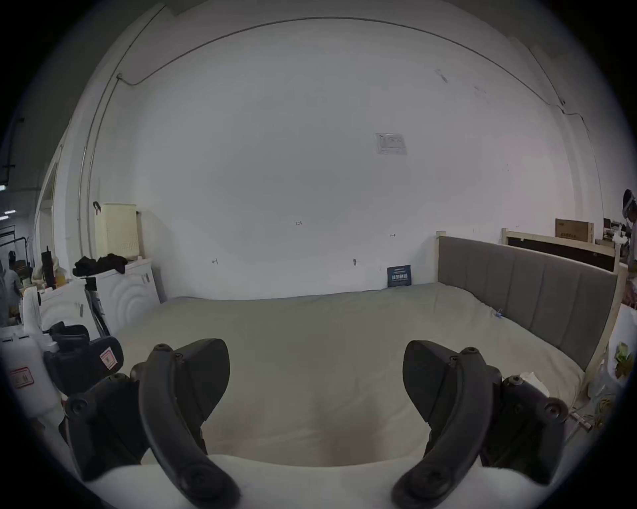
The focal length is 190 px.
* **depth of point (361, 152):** 1.103 m
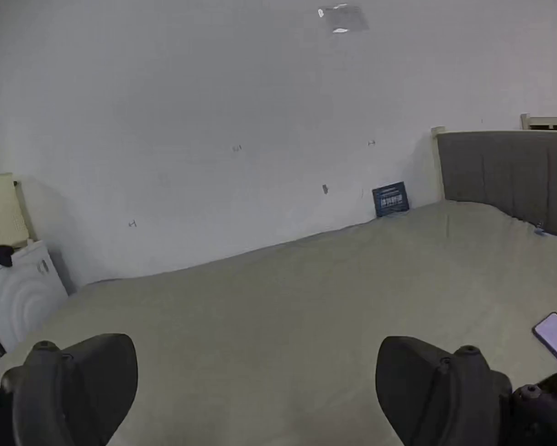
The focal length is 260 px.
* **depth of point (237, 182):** 1.152 m
